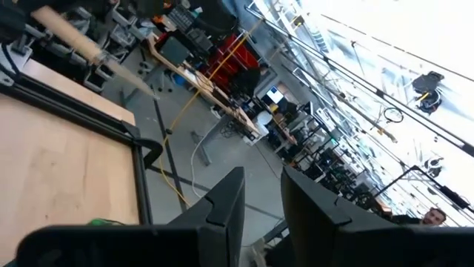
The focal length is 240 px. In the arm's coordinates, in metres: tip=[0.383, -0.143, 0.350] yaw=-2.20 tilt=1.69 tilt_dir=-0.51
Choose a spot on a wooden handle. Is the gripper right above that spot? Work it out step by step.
Wooden handle: at (45, 15)
Spot straight below the gripper: below the picture
Error right in the picture ≈ -0.229 m
Error up in the picture ≈ 0.158 m
Picture right, in the arm's axes = (cos(yaw), sin(yaw)) = (cos(-2.20), sin(-2.20)) = (-0.589, -0.808)
Picture up, in the arm's axes = (-sin(yaw), cos(yaw)) = (0.808, -0.589)
Move = error right * picture right + error up * picture up = -0.229 * (-0.589, -0.808) + 0.158 * (0.808, -0.589) = (0.263, 0.092) m
Target = tip + move = (0.383, -0.143) + (0.263, 0.092) = (0.646, -0.051) m
Length of the move = sqrt(0.263^2 + 0.092^2) = 0.279 m
Lined up (within 0.02 m)? 0.279 >= 0.02, so no
